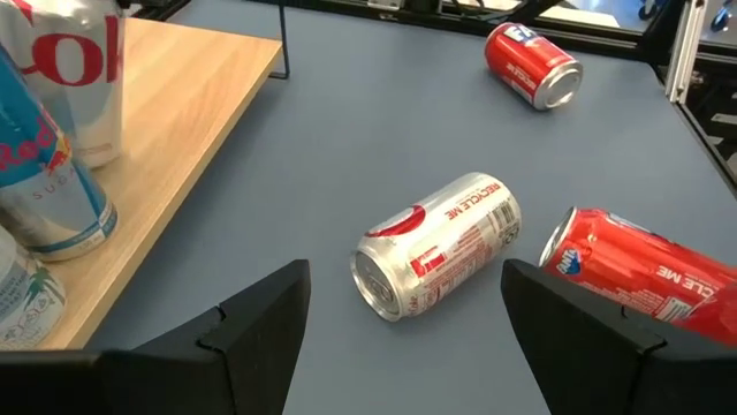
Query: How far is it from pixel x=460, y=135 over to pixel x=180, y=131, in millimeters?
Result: 274 millimeters
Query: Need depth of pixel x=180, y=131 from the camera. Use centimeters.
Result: 30.3 centimeters
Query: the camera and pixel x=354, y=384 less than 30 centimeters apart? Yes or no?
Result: Yes
